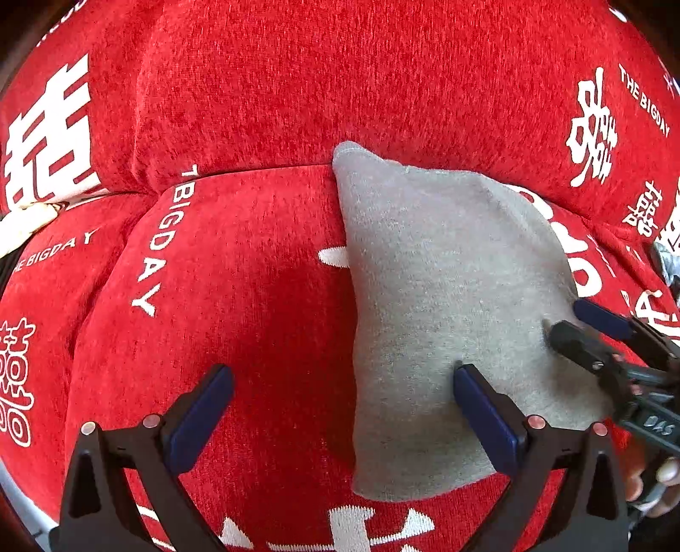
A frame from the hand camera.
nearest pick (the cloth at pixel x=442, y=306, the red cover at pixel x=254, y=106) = the cloth
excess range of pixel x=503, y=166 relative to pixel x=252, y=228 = 3.5 cm
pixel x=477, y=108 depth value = 20.3 cm
